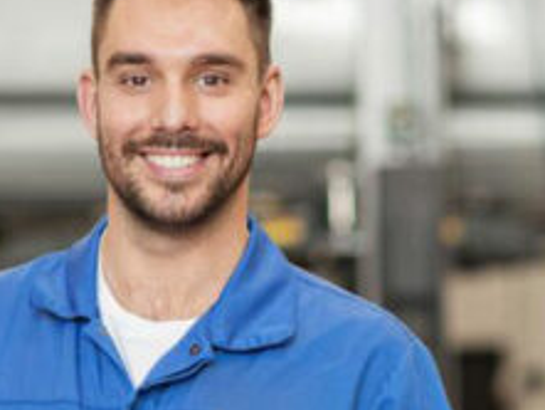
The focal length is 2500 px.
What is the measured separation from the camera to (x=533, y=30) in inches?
265

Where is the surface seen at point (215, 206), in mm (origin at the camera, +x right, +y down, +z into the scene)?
(-44, 1, 1942)

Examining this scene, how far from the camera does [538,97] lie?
22.0ft

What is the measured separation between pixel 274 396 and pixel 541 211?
4952 mm

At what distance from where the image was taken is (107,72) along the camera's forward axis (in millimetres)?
1948

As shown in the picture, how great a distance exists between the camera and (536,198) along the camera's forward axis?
680cm

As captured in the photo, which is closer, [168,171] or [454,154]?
[168,171]

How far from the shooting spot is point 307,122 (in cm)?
654

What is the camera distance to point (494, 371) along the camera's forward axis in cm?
937

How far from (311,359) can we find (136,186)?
7.7 inches

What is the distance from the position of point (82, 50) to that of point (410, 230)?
1.94 metres

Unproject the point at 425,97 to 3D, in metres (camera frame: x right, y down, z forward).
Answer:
(0.30, -0.21, 4.89)

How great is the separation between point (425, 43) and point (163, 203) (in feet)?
9.86

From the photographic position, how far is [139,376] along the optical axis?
1.97 m

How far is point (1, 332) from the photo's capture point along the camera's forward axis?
6.56 feet

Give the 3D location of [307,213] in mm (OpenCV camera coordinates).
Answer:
(72, 18, 5253)

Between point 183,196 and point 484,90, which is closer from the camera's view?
point 183,196

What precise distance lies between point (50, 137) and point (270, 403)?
4.65m

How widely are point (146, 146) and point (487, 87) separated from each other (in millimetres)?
4836

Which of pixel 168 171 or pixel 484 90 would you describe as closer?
pixel 168 171

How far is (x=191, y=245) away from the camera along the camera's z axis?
1978 millimetres
